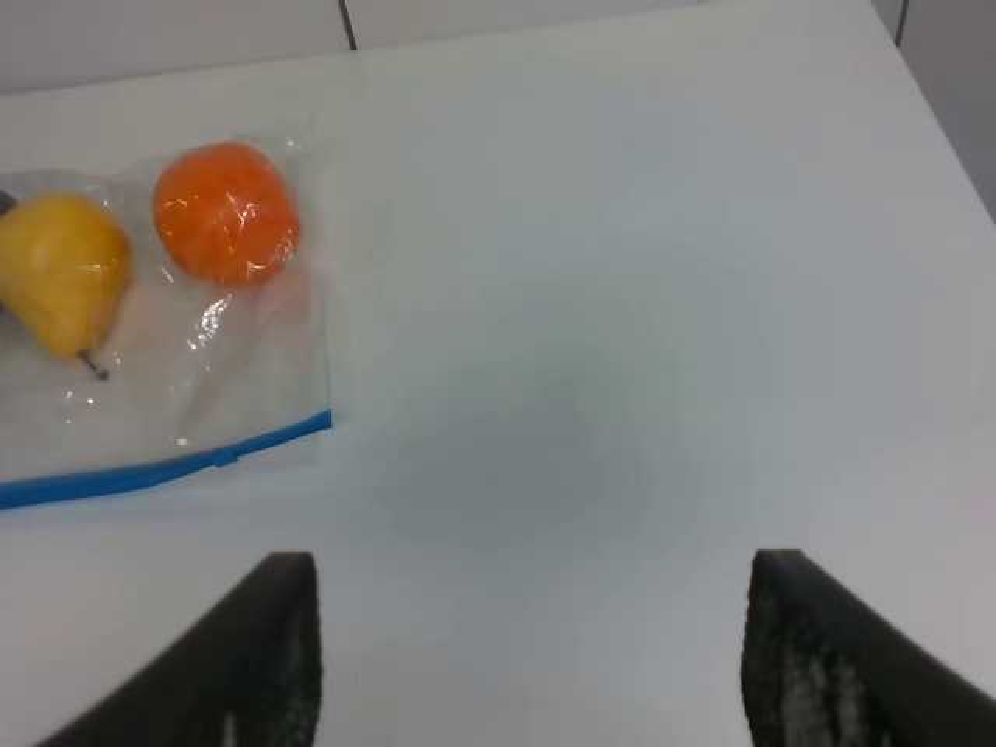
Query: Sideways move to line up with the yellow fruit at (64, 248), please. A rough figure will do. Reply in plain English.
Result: Centering the tool tip on the yellow fruit at (64, 248) calls for a sideways translation of 22 centimetres to the left.
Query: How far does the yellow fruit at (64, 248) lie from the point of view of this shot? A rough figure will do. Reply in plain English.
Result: In this image, the depth of the yellow fruit at (64, 248) is roughly 49 centimetres.
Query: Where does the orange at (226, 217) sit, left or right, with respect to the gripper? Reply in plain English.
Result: Relative to the end effector, the orange at (226, 217) falls on the left.
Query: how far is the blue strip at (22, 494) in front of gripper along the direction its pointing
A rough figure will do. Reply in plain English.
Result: In the gripper's forward direction, the gap from the tips to the blue strip at (22, 494) measures 30 centimetres.
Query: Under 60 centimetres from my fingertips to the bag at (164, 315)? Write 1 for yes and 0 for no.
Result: 1
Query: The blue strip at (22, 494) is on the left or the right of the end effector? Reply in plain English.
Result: Relative to the gripper, the blue strip at (22, 494) is on the left.
